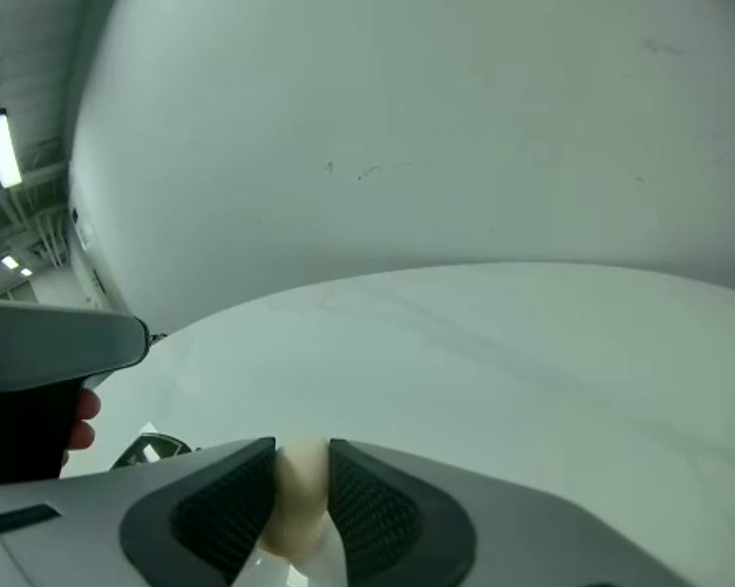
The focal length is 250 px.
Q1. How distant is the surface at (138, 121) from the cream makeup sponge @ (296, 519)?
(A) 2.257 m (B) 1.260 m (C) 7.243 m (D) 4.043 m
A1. B

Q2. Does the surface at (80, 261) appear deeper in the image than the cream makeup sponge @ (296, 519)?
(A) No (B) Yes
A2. B

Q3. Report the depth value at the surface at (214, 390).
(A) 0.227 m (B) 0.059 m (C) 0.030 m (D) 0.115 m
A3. A

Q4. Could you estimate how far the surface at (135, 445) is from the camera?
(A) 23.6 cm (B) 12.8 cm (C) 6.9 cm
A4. B

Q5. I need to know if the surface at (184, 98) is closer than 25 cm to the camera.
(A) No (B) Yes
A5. A

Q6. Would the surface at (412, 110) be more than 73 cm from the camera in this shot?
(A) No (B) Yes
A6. A

